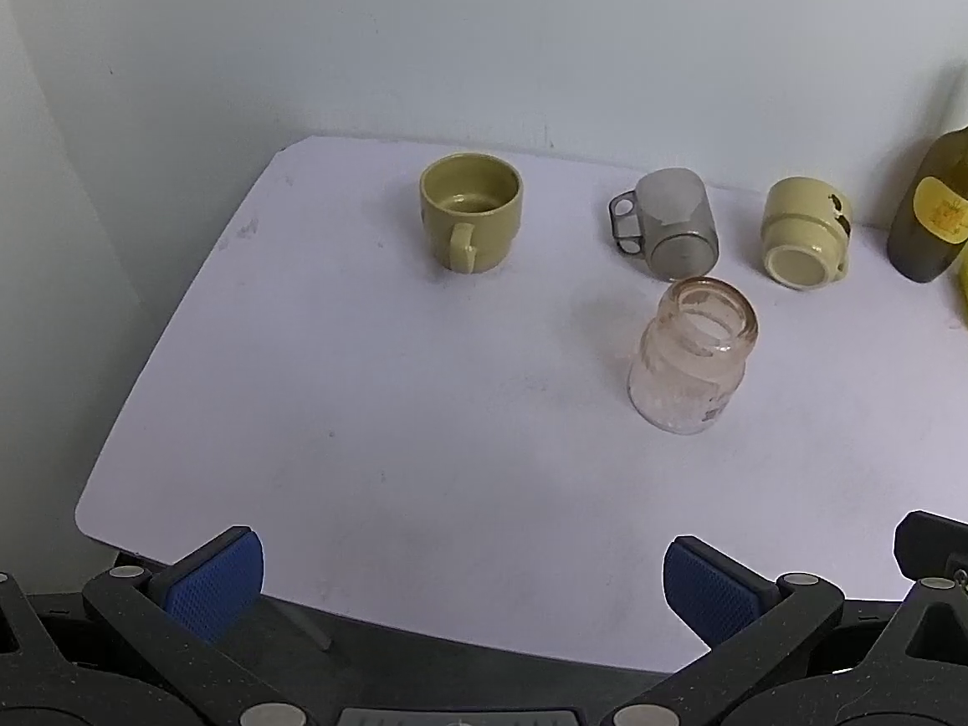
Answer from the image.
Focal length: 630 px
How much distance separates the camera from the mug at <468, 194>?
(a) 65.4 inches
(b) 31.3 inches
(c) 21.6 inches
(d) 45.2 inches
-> c
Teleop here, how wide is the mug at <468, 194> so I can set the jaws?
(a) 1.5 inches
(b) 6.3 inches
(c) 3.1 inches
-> c
